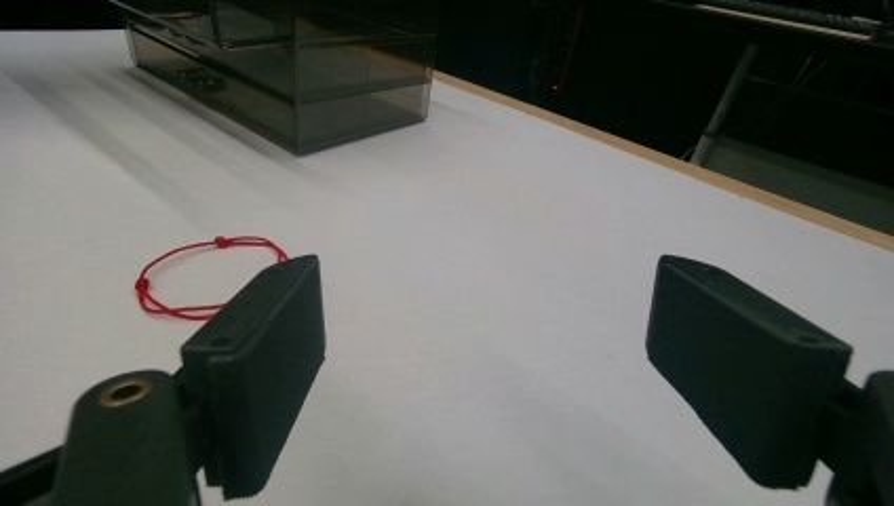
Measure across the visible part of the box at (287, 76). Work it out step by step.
Actual size ≈ 23.2 cm
Edges: (157, 76), (431, 76)
Size in pixels = 431 - 157 = 274 px
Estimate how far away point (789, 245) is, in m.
0.30
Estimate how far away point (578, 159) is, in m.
0.38
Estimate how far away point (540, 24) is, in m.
1.77
